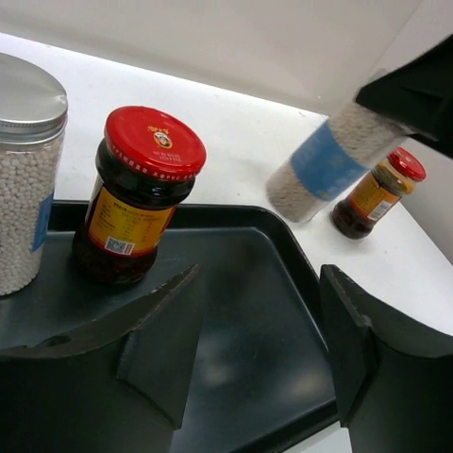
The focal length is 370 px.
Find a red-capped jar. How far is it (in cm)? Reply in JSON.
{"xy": [151, 158], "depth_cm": 22.1}
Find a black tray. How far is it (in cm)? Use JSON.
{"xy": [262, 395], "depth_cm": 30.7}
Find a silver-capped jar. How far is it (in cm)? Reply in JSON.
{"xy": [23, 106], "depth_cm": 17.5}
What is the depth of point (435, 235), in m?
0.753
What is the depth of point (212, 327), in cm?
32.6
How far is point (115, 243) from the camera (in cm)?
26.6
